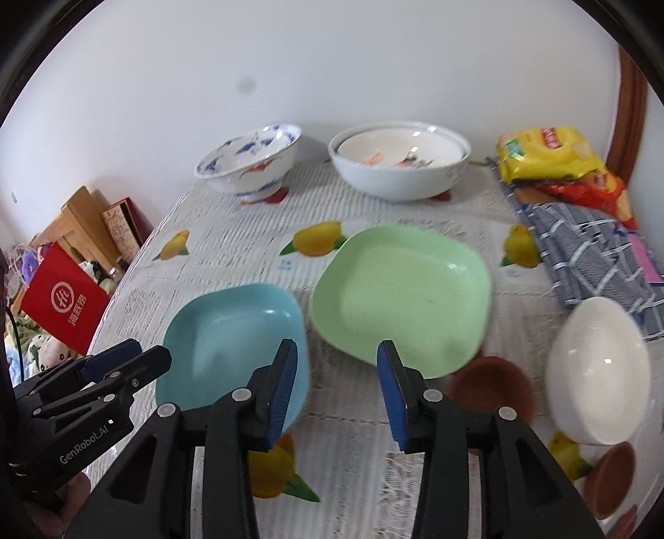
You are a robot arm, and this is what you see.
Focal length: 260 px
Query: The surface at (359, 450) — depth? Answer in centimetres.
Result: 15.6
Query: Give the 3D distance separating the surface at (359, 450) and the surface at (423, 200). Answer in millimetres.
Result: 301
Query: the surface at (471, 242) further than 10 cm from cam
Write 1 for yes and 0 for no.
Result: 1
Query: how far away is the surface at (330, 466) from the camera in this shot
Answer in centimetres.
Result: 15.1
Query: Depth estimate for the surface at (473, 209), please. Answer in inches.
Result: 11.7
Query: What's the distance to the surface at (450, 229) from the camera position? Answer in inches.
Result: 10.7
